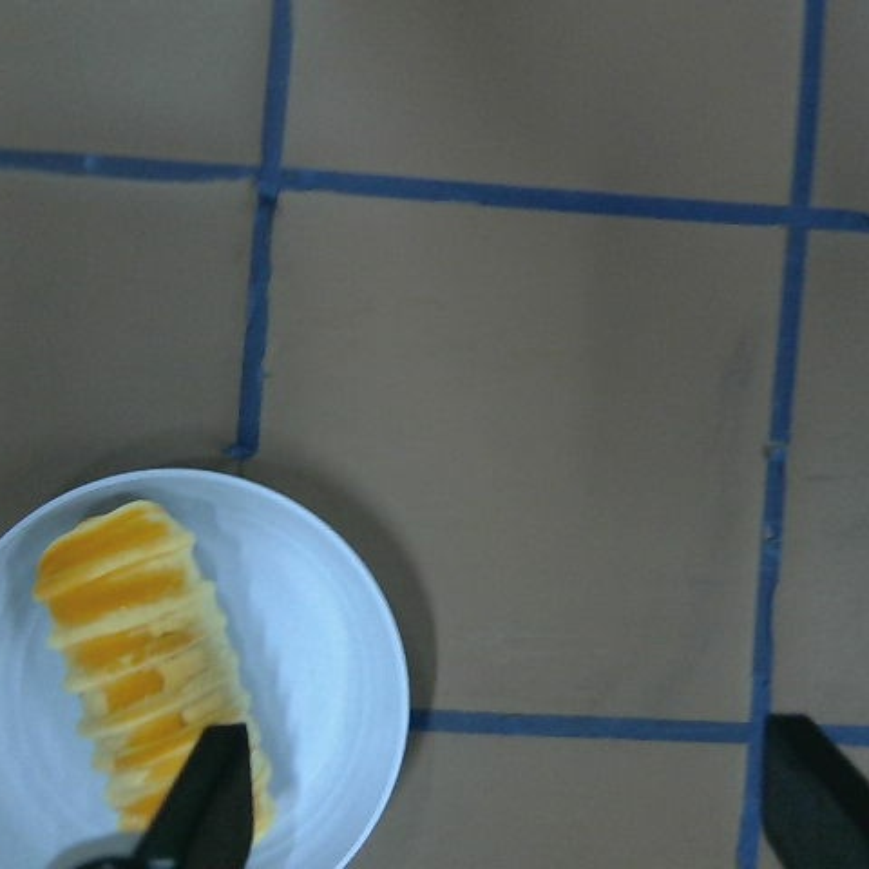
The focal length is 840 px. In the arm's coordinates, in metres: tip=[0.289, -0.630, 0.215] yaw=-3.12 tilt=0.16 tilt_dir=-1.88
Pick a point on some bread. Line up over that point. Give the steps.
Bread: at (138, 620)
Going straight down, the gripper lands at: (442, 579)
Offset right in the image ≈ -0.122 m
Offset up in the image ≈ -0.006 m
Image right, in the arm's axes = (cos(yaw), sin(yaw)) = (cos(-3.12), sin(-3.12)) = (-1.000, -0.022)
Image up, in the arm's axes = (-sin(yaw), cos(yaw)) = (0.022, -1.000)
Move = offset right * image right + offset up * image up = -0.122 * (-1.000, -0.022) + (-0.006) * (0.022, -1.000) = (0.122, 0.009) m
Target = tip + move = (0.289, -0.630) + (0.122, 0.009) = (0.411, -0.621) m
Distance to move = sqrt(0.122^2 + 0.009^2) = 0.122 m
Lined up before the move (within 0.02 m)? 0.122 >= 0.02, so no
